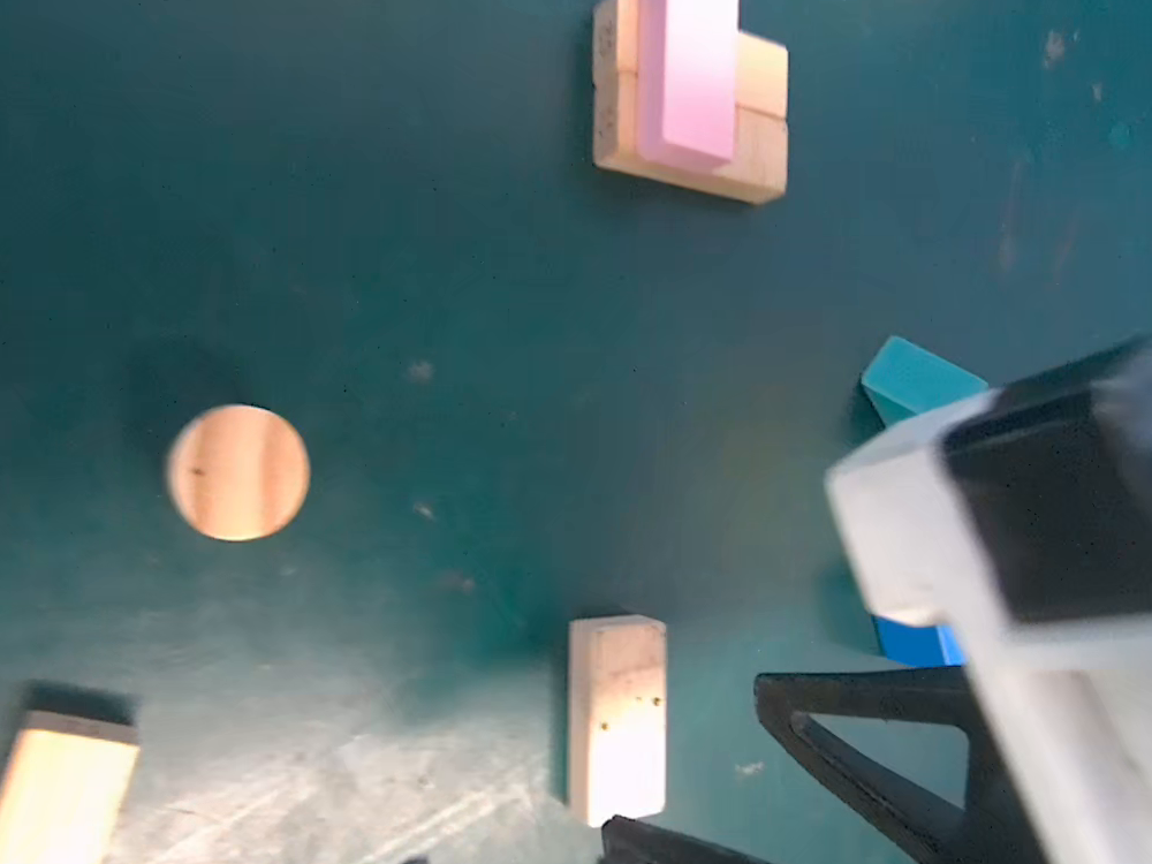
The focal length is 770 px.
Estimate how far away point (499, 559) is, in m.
0.25
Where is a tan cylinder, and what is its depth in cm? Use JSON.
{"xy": [237, 474], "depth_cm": 18.1}
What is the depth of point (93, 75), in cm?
19.3
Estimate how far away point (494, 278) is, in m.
0.24
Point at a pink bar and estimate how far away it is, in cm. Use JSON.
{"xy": [687, 55], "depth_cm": 24.3}
